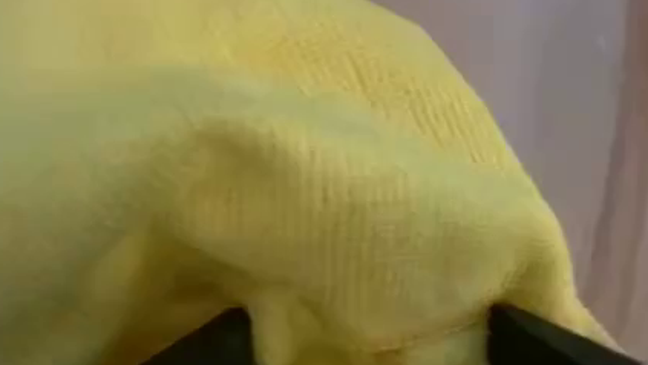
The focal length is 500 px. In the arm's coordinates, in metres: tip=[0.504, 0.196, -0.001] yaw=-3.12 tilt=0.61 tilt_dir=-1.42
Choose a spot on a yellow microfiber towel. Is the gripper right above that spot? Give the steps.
Yellow microfiber towel: pixel (149, 144)
Where the gripper would land: (378, 328)
Error right in the picture ~ -0.040 m
Error up in the picture ~ 0.031 m
Picture right, in the arm's axes = (cos(yaw), sin(yaw)) = (cos(-3.12), sin(-3.12)) = (-1.000, -0.022)
Picture up, in the arm's axes = (-sin(yaw), cos(yaw)) = (0.022, -1.000)
Move = error right * picture right + error up * picture up = -0.040 * (-1.000, -0.022) + 0.031 * (0.022, -1.000) = (0.041, -0.030) m
Target = tip + move = (0.504, 0.196) + (0.041, -0.030) = (0.545, 0.166) m
Length of the move = sqrt(0.041**2 + (-0.030)**2) = 0.051 m
Lined up (within 0.02 m)? 0.051 >= 0.02, so no
